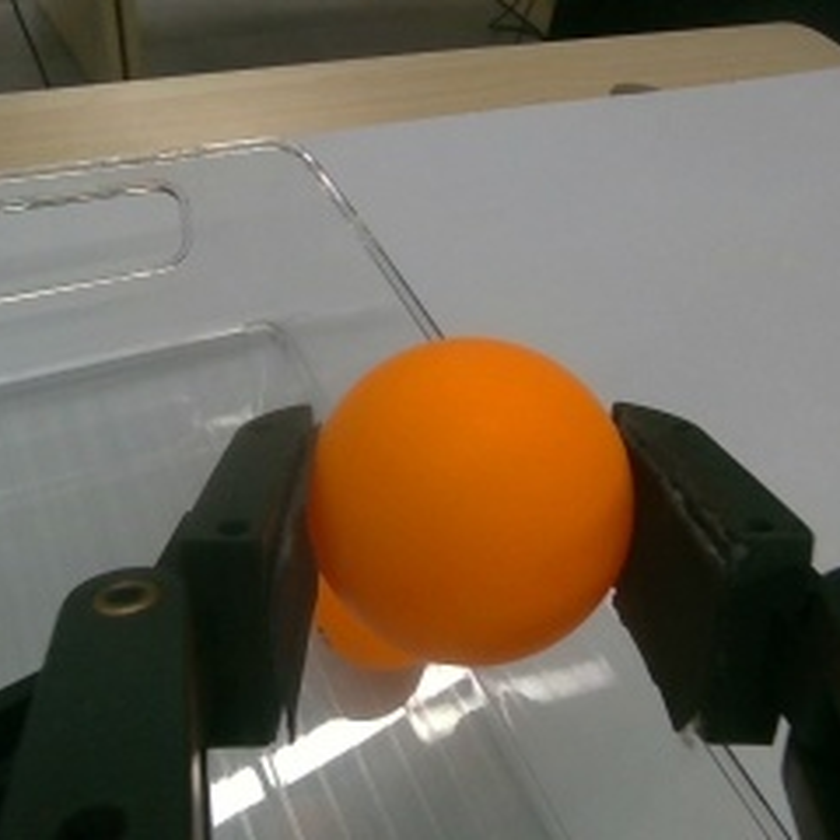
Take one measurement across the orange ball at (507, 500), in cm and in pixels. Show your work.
Real size ≈ 3.4 cm
Opposite edges: (308, 509), (630, 495)
Apparent size = √((630 − 308)² + (509 − 495)²) = 322 px
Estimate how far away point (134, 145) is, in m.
0.38
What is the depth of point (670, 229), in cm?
37.0
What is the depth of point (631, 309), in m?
0.33
